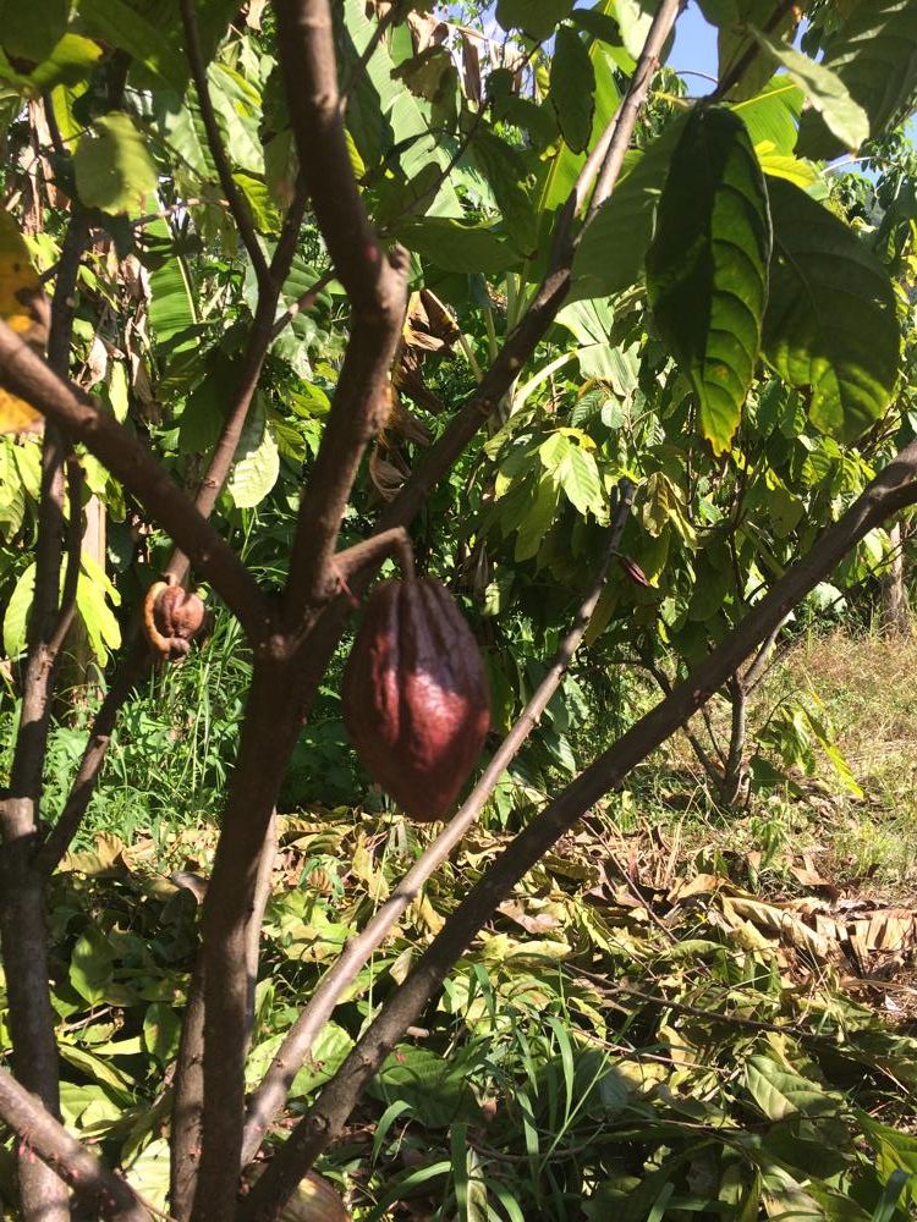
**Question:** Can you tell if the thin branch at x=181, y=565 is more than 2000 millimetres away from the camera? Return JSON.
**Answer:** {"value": false}

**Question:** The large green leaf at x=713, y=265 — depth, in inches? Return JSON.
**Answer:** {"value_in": 41.5}

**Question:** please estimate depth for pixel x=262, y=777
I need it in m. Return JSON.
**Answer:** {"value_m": 1.176}

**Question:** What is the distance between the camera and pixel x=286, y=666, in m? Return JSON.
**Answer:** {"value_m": 1.143}

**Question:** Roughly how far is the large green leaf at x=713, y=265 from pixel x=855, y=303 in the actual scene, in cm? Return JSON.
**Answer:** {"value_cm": 11.1}

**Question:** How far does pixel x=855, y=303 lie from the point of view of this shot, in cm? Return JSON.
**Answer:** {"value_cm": 110.2}

